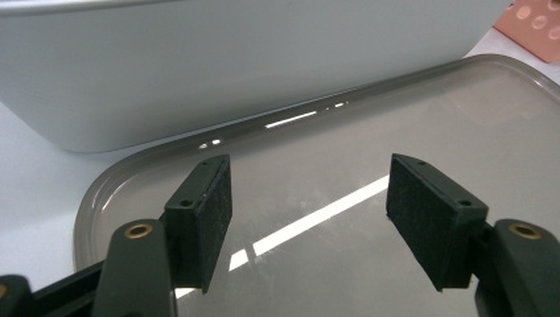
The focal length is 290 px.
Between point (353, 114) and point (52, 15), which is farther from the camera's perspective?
point (353, 114)

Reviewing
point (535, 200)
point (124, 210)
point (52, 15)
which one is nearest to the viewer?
point (52, 15)

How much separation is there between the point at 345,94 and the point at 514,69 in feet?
0.49

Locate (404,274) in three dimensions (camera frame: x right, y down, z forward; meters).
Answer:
(0.054, 0.050, 0.125)

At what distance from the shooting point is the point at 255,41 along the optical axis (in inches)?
4.70

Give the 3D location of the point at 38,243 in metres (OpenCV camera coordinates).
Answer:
(-0.098, 0.034, 0.115)

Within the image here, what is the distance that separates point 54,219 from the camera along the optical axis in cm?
12.2

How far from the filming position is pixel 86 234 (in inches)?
4.68

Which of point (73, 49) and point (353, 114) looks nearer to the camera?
point (73, 49)

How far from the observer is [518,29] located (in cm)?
24.4

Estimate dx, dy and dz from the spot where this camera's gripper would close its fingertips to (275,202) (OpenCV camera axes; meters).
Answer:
(-0.012, 0.014, 0.024)

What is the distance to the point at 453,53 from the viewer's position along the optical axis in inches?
8.18

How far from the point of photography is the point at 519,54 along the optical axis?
241 millimetres

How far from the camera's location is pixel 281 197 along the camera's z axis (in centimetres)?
13.9

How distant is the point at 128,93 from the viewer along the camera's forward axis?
0.11m

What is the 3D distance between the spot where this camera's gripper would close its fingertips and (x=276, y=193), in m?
0.03

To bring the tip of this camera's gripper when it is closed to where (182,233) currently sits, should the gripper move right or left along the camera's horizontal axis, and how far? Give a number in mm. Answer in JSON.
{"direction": "left", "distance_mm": 32}

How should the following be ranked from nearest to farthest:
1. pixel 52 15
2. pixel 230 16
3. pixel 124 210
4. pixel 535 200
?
pixel 52 15
pixel 230 16
pixel 124 210
pixel 535 200

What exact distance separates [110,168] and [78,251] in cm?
3.8

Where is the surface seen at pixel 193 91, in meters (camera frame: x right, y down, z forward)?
(-0.039, -0.030, 0.128)

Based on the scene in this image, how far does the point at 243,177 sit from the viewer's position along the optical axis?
0.470 feet

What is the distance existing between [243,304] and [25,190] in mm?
110

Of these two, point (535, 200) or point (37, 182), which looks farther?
point (535, 200)

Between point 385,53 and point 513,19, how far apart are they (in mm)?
169

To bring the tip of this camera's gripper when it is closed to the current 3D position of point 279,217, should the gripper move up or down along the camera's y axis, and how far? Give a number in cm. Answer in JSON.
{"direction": "down", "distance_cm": 2.0}

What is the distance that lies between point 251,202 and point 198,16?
81 millimetres

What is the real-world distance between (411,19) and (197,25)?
0.12 metres
